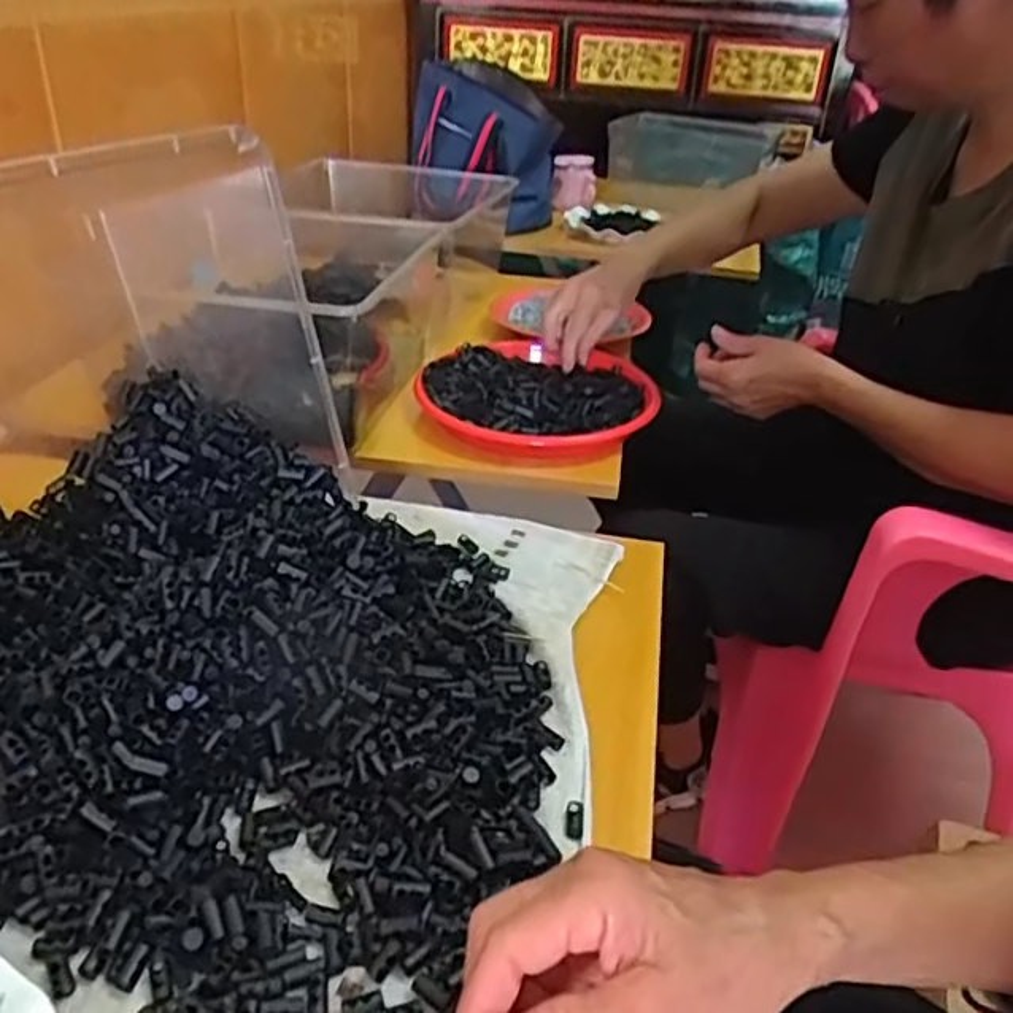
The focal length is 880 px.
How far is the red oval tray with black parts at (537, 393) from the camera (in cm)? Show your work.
Endpoints: (414, 388), (660, 410)
Actual size ≈ 25.2 cm
Size in pixels = sqrt((660 - 414)^2 + (410 - 388)^2) = 247 px
Distance from the camera = focal length * actual size / size in pixels = 880 * 25.2 / 247 = 89.8 cm
